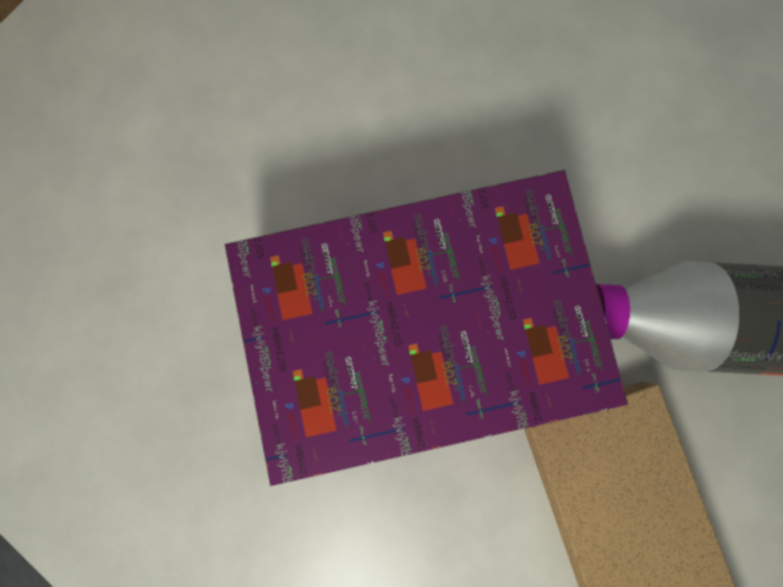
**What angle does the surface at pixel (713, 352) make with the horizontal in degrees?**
43°

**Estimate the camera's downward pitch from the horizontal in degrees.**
84°

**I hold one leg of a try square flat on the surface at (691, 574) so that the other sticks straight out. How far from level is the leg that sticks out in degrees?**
90°

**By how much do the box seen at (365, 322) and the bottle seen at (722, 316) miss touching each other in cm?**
0.6 centimeters

